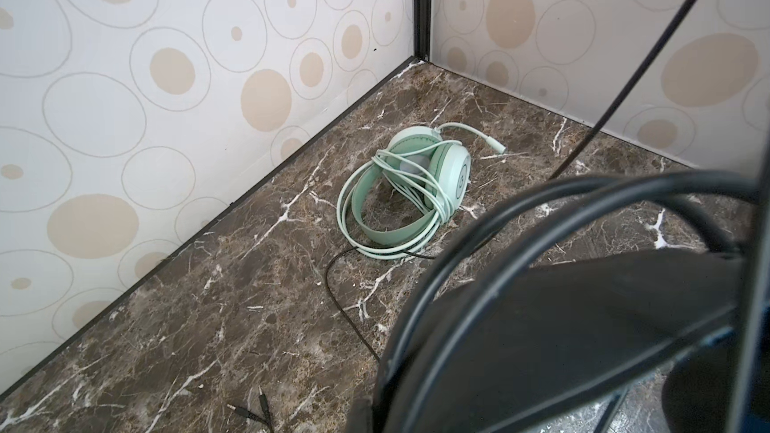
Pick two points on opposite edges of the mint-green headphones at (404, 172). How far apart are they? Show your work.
Real size ~ 16.0 cm
Endpoints: (379, 149), (451, 217)
Size in the image = sqrt((451 - 379)**2 + (217 - 149)**2) = 99 px
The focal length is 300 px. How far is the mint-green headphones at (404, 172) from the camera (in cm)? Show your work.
Distance from the camera = focal length * real size / size in the image = 300 * 16.0 / 99 = 48.5 cm
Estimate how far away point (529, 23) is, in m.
0.585
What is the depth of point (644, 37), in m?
0.485
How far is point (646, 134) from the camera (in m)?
0.568
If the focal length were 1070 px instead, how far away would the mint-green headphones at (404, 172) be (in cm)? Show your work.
Distance from the camera = focal length * real size / size in the image = 1070 * 16.0 / 99 = 172.9 cm
